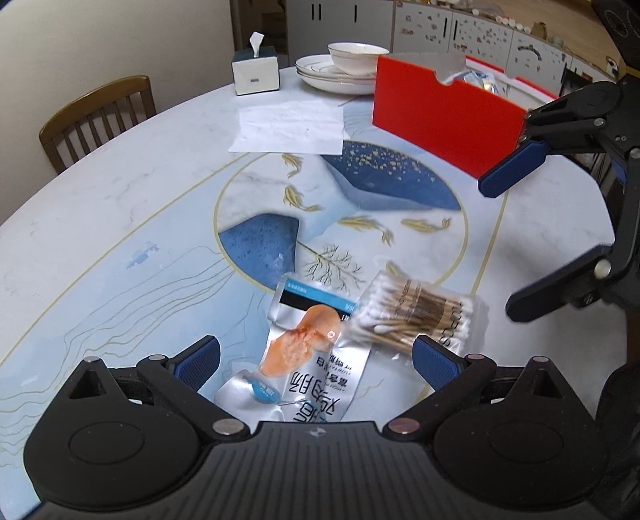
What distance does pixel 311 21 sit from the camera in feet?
6.053

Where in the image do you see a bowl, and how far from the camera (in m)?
(348, 66), 0.439 m

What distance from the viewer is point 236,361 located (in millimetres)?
182

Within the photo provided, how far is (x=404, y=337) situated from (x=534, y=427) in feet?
0.404

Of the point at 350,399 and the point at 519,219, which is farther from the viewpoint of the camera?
the point at 519,219

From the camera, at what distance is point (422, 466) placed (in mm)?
45

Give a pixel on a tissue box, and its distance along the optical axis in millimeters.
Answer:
(256, 70), 462 millimeters

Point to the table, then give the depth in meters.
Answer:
(120,224), 0.270 meters

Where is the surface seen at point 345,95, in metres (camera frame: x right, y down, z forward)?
(0.052, -0.312, 0.482)

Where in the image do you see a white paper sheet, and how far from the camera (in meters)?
(288, 128), 0.380 meters

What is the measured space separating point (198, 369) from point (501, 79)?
624 mm

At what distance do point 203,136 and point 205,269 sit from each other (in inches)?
10.20

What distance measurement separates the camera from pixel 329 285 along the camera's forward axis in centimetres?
22.0

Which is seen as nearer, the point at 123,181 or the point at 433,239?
the point at 433,239

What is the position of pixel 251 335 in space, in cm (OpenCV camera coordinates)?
(-4.4, 4.6, 19.5)

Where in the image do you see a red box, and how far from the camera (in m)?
[444, 116], 0.302 m

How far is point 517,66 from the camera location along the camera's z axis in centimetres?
122.5

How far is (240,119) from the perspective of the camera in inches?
16.11

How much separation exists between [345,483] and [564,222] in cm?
38.9

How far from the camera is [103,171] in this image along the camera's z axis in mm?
348

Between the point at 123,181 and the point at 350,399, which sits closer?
the point at 350,399

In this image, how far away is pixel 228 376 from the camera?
0.175 m

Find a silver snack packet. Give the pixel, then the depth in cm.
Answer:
(308,352), 16.7 cm
